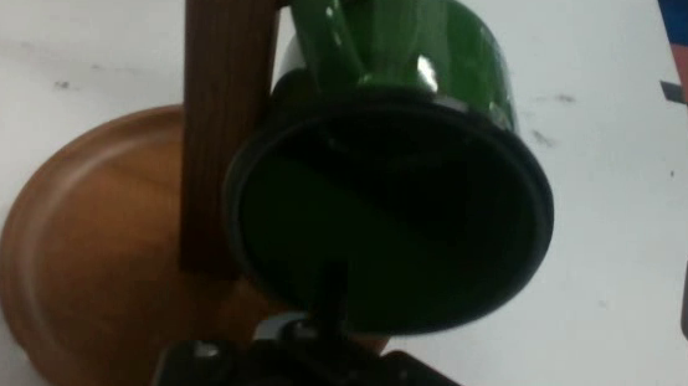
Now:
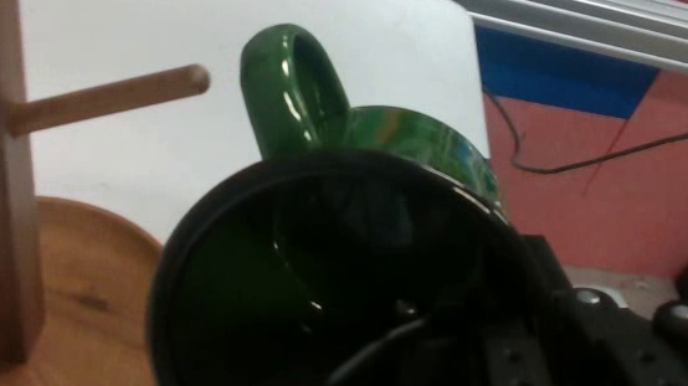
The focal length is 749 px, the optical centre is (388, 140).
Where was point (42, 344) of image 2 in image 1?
hidden
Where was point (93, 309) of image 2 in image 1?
hidden
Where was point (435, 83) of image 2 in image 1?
[608, 4]
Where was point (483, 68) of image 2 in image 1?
hidden
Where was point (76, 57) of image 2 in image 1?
out of view
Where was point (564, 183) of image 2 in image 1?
out of view
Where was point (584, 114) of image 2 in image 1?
out of view
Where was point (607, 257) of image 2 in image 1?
out of view
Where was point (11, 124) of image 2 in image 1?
out of view
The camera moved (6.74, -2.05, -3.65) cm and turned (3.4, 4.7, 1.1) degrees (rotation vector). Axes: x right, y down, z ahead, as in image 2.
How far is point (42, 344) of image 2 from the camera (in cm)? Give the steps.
In image 1: hidden, so can't triangulate
Estimated depth ≈ 31.0 cm
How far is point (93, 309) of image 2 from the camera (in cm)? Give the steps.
In image 1: hidden, so can't triangulate
Estimated depth ≈ 32.9 cm
